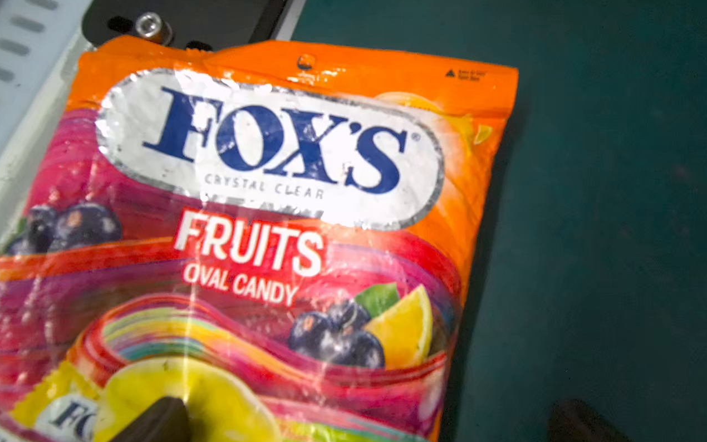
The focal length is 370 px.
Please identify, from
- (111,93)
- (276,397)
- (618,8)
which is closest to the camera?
(276,397)

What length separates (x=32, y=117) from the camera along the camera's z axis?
150 mm

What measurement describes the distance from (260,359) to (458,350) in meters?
0.062

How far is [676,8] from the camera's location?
0.469 ft

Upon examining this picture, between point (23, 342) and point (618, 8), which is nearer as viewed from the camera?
point (23, 342)

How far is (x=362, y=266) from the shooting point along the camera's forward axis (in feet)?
0.313

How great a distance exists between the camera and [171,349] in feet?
0.310

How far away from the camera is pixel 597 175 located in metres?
0.130

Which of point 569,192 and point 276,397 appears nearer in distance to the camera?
point 276,397

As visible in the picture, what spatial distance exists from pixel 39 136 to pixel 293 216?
120 millimetres

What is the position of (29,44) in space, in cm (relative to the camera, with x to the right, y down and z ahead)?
(-13.8, -7.0, 16.0)

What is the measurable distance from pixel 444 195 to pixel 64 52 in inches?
6.54

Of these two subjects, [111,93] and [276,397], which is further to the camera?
[111,93]

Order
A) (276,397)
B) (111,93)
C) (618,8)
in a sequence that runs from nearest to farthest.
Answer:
(276,397) < (111,93) < (618,8)

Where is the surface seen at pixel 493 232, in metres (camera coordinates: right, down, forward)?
(0.048, 0.003, 0.127)

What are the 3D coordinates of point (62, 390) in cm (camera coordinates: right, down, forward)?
(-7.1, 3.8, 9.4)

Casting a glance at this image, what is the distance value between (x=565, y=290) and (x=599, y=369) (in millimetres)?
23

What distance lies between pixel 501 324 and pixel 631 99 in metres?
0.093

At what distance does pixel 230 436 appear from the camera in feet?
0.291

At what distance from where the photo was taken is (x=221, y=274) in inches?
3.86

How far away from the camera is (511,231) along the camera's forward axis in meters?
0.127

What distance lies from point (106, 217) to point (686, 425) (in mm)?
176

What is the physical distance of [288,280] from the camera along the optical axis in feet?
0.314
